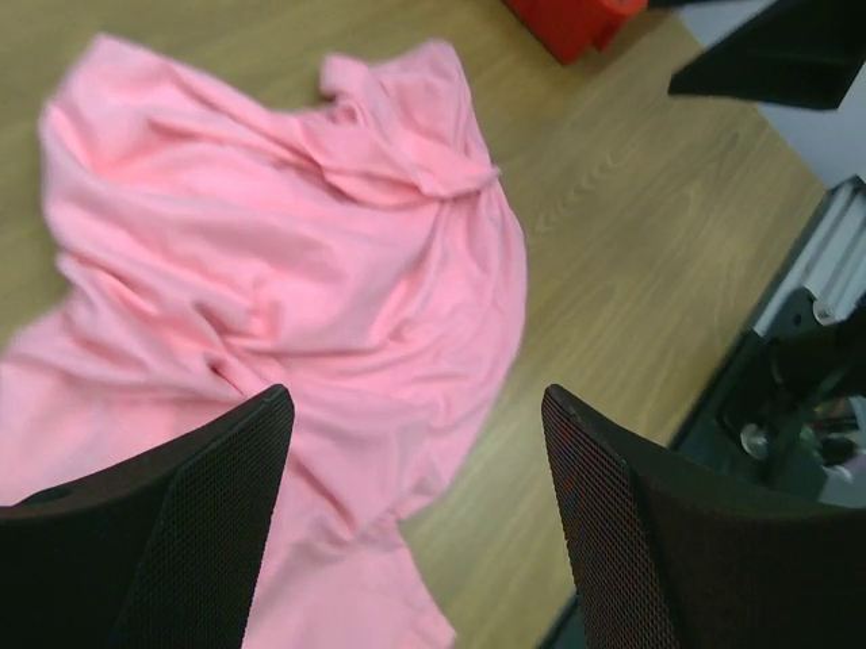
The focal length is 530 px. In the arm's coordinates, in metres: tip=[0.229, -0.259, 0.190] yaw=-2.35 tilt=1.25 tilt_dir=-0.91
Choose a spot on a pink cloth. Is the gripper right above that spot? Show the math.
Pink cloth: pixel (329, 253)
Where the gripper would land: (314, 459)
Offset right in the image ≈ -0.005 m (as if seen from straight overhead; perspective puts the point's pixel right of the landing spot)
Offset up in the image ≈ 0.115 m
Image right, in the arm's axes = (cos(yaw), sin(yaw)) = (cos(-2.35), sin(-2.35)) = (-0.703, -0.711)
Image up, in the arm's axes = (-sin(yaw), cos(yaw)) = (0.711, -0.703)
Move = offset right * image right + offset up * image up = -0.005 * (-0.703, -0.711) + 0.115 * (0.711, -0.703) = (0.085, -0.077) m
Target = tip + move = (0.229, -0.259) + (0.085, -0.077) = (0.314, -0.336) m
Length of the move = sqrt(0.085^2 + (-0.077)^2) = 0.115 m
Lined up (within 0.02 m)? 0.115 >= 0.02, so no
